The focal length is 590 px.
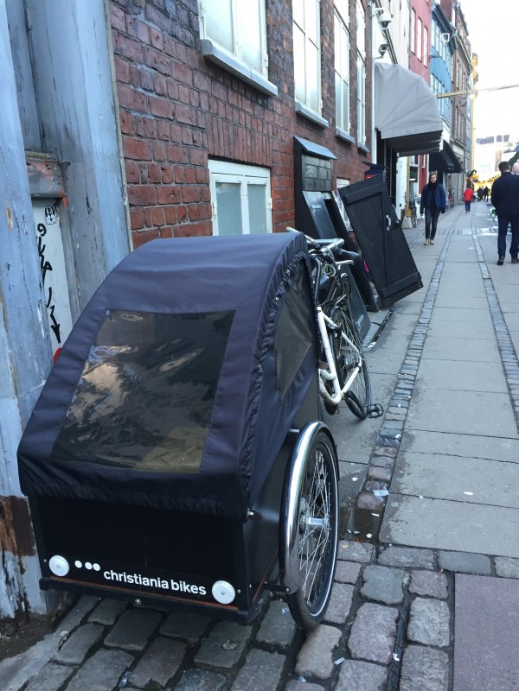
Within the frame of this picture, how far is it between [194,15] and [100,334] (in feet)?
10.4

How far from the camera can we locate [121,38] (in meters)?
3.29

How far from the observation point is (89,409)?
1941 millimetres

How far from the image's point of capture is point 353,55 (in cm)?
1079

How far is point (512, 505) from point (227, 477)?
206 cm

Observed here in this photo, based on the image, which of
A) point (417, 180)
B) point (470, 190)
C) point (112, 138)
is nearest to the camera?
point (112, 138)

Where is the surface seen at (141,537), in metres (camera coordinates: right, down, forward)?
(-0.38, 0.62, 1.88)

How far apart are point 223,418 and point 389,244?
632 centimetres

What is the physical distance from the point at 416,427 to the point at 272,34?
438cm

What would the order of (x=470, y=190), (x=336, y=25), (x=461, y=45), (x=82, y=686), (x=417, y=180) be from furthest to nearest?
1. (x=461, y=45)
2. (x=470, y=190)
3. (x=417, y=180)
4. (x=336, y=25)
5. (x=82, y=686)

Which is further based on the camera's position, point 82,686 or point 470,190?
point 470,190

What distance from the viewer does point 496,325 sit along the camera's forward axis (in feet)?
22.9

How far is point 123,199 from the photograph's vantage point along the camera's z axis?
3.30 m

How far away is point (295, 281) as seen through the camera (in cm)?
260

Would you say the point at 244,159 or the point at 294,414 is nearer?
the point at 294,414

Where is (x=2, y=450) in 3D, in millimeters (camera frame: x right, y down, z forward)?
(-1006, 411, 2289)

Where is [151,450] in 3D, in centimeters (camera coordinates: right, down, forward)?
(-34, 33, 183)

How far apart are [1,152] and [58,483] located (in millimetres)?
1202

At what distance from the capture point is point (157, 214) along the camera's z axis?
3.75 meters

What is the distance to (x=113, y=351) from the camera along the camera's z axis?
2.07 m

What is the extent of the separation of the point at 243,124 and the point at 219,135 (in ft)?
2.19

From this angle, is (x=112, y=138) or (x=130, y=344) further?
(x=112, y=138)

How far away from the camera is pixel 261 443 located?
1.82 metres
